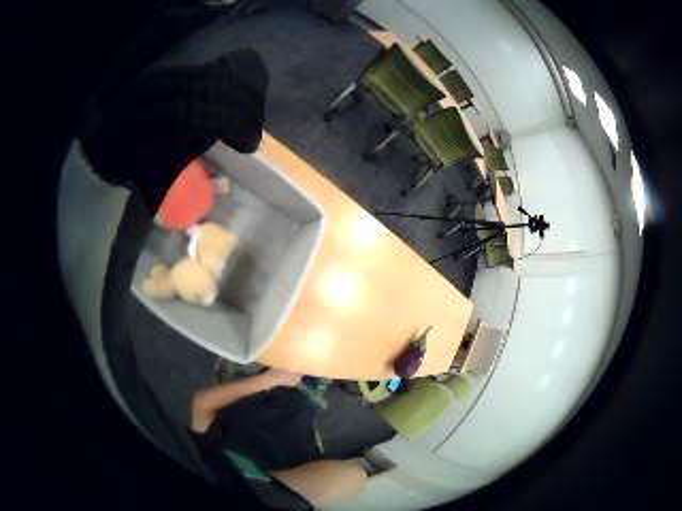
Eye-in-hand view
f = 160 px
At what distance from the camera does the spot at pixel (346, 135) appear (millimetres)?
1192 millimetres
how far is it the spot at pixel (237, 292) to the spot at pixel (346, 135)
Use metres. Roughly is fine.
1.41 metres
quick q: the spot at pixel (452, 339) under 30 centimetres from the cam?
no
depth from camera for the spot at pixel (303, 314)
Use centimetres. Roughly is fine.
34 centimetres
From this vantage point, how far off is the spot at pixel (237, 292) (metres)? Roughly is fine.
0.24 metres
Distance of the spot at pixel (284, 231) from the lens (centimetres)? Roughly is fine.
29 centimetres
